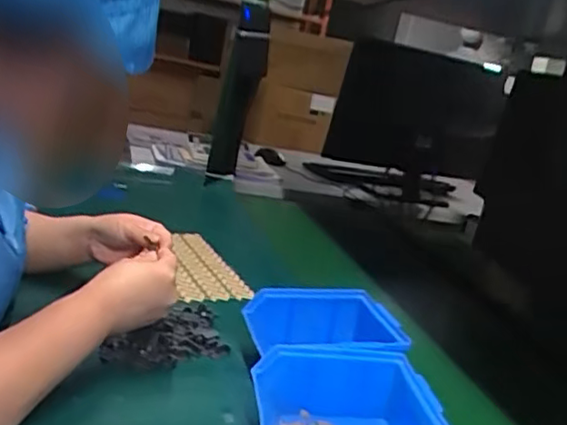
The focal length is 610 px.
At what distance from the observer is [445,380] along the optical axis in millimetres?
695

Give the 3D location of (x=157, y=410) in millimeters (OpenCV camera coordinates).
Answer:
(-107, 167, 514)

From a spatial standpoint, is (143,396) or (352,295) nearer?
(143,396)

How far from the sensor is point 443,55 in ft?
4.183

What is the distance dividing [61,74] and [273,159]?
1.131 meters

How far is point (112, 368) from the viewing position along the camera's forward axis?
56.0cm

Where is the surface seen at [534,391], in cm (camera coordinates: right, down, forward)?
(46.1, 32.9, 111.2)

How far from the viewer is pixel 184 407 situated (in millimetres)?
520

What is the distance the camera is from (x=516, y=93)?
3.760 ft

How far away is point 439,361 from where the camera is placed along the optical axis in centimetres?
73.3

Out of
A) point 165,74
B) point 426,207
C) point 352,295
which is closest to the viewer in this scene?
point 352,295

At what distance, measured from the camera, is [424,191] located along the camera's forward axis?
1753mm

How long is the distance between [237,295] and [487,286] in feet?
2.494

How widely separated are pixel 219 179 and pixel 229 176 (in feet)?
0.071

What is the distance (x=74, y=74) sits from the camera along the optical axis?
1.455 feet

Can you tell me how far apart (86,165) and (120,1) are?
0.145 meters

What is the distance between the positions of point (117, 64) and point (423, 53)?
3.323ft

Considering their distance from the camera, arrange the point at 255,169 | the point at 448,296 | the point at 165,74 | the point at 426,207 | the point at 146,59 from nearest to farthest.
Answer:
the point at 146,59 < the point at 448,296 < the point at 255,169 < the point at 426,207 < the point at 165,74

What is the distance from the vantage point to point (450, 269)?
55.12 inches

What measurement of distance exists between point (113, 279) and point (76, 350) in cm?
7.0

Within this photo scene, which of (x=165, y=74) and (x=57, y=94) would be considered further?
(x=165, y=74)

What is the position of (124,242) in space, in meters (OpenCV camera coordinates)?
(-0.171, 0.032, 0.653)

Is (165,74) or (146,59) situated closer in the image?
(146,59)
